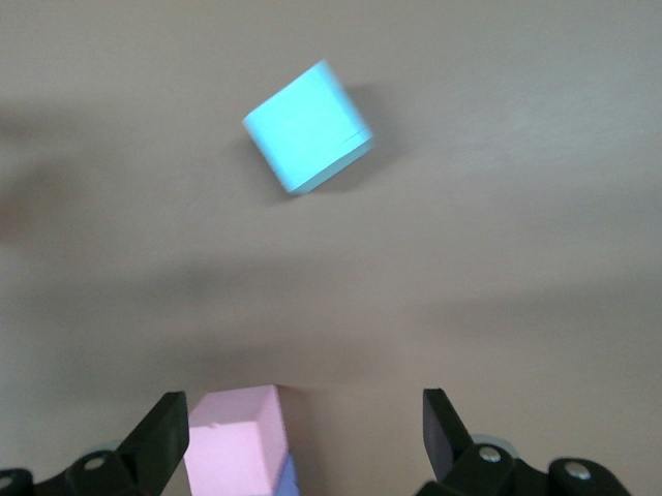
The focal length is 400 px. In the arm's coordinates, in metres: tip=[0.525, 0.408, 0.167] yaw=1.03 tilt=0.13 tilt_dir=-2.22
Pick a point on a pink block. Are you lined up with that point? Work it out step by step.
Pink block: at (236, 439)
Where the gripper would land: (343, 301)
Gap right in the image ≈ -0.068 m
Gap up in the image ≈ -0.079 m
Image right, in the arm's axes = (cos(yaw), sin(yaw)) = (cos(1.03), sin(1.03)) = (0.515, 0.857)
Image up, in the arm's axes = (-sin(yaw), cos(yaw)) = (-0.857, 0.515)
Move = gap right · image right + gap up · image up = -0.068 · (0.515, 0.857) + (-0.079) · (-0.857, 0.515) = (0.033, -0.099) m
New position = tip + move = (0.525, 0.408) + (0.033, -0.099) = (0.558, 0.309) m
Length of the move = √(0.033² + (-0.099)²) = 0.104 m
Lined up (within 0.02 m)? 0.104 ≥ 0.02, so no
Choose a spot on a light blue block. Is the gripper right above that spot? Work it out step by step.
Light blue block: at (309, 126)
Where the gripper would land: (343, 301)
Gap right in the image ≈ -0.014 m
Gap up in the image ≈ 0.128 m
Image right, in the arm's axes = (cos(yaw), sin(yaw)) = (cos(1.03), sin(1.03)) = (0.515, 0.857)
Image up, in the arm's axes = (-sin(yaw), cos(yaw)) = (-0.857, 0.515)
Move = gap right · image right + gap up · image up = -0.014 · (0.515, 0.857) + 0.128 · (-0.857, 0.515) = (-0.117, 0.054) m
New position = tip + move = (0.525, 0.408) + (-0.117, 0.054) = (0.408, 0.462) m
Length of the move = √((-0.117)² + 0.054²) = 0.129 m
Lined up (within 0.02 m)? 0.129 ≥ 0.02, so no
